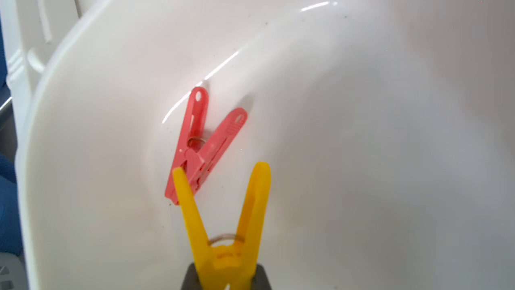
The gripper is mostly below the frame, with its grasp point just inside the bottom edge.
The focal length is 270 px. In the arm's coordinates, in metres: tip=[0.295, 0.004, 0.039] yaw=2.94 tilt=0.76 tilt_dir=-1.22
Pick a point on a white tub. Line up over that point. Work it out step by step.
White tub: at (405, 72)
Spot straight below the gripper: (262, 255)
Offset right in the image ≈ 0.061 m
Offset up in the image ≈ 0.071 m
Image right, in the arm's axes = (cos(yaw), sin(yaw)) = (cos(2.94), sin(2.94)) = (-0.980, 0.200)
Image up, in the arm's axes = (-sin(yaw), cos(yaw)) = (-0.200, -0.980)
Move = offset right × image right + offset up × image up = 0.061 × (-0.980, 0.200) + 0.071 × (-0.200, -0.980) = (-0.074, -0.057) m
New position = tip + move = (0.295, 0.004) + (-0.074, -0.057) = (0.221, -0.053) m
Length of the move = √((-0.074)² + (-0.057)²) = 0.093 m
Lined up already (within 0.02 m)? 0.093 ≥ 0.02, so no
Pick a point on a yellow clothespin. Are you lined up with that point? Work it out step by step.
Yellow clothespin: at (226, 253)
Spot straight below the gripper: (262, 255)
Offset right in the image ≈ 0.003 m
Offset up in the image ≈ 0.010 m
Image right, in the arm's axes = (cos(yaw), sin(yaw)) = (cos(2.94), sin(2.94)) = (-0.980, 0.200)
Image up, in the arm's axes = (-sin(yaw), cos(yaw)) = (-0.200, -0.980)
Move = offset right × image right + offset up × image up = 0.003 × (-0.980, 0.200) + 0.010 × (-0.200, -0.980) = (-0.005, -0.009) m
New position = tip + move = (0.295, 0.004) + (-0.005, -0.009) = (0.290, -0.005) m
Length of the move = √((-0.005)² + (-0.009)²) = 0.010 m
Lined up (within 0.02 m)? 0.010 < 0.02, so yes
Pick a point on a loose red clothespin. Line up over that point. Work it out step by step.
Loose red clothespin: at (202, 143)
Spot straight below the gripper: (262, 255)
Offset right in the image ≈ -0.029 m
Offset up in the image ≈ 0.048 m
Image right, in the arm's axes = (cos(yaw), sin(yaw)) = (cos(2.94), sin(2.94)) = (-0.980, 0.200)
Image up, in the arm's axes = (-sin(yaw), cos(yaw)) = (-0.200, -0.980)
Move = offset right × image right + offset up × image up = -0.029 × (-0.980, 0.200) + 0.048 × (-0.200, -0.980) = (0.019, -0.053) m
New position = tip + move = (0.295, 0.004) + (0.019, -0.053) = (0.314, -0.049) m
Length of the move = √(0.019² + (-0.053)²) = 0.056 m
Lined up already (within 0.02 m)? 0.056 ≥ 0.02, so no
